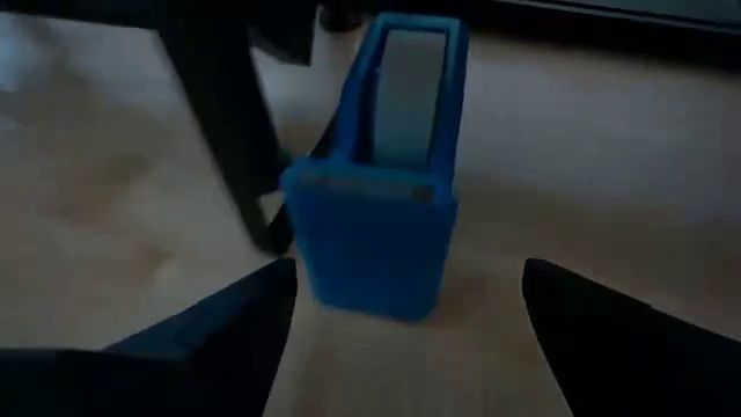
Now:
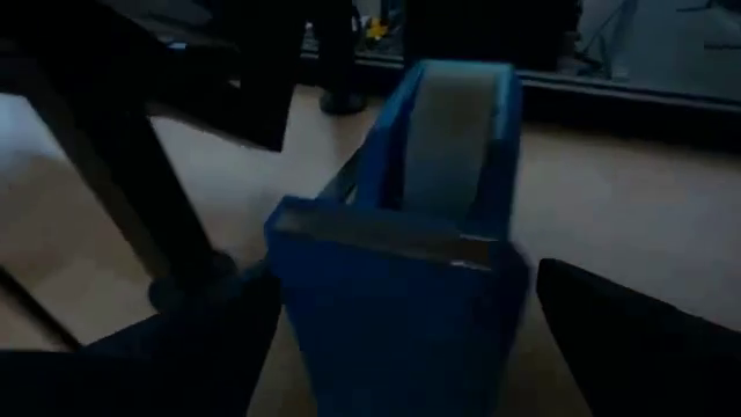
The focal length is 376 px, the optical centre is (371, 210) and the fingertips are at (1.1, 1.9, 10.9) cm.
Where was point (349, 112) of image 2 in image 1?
[346, 30]
